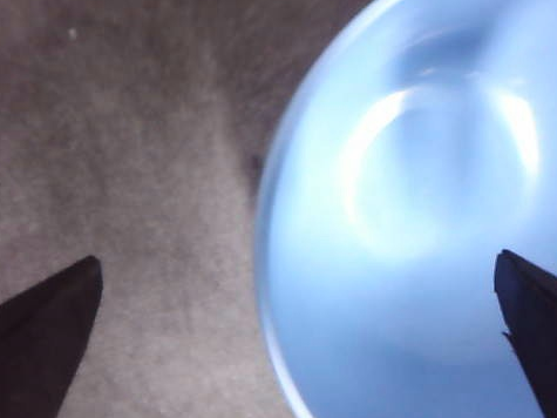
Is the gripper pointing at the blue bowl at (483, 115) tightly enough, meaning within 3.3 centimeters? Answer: No
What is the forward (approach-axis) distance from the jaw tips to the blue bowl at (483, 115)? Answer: The blue bowl at (483, 115) is 6.3 centimeters ahead.
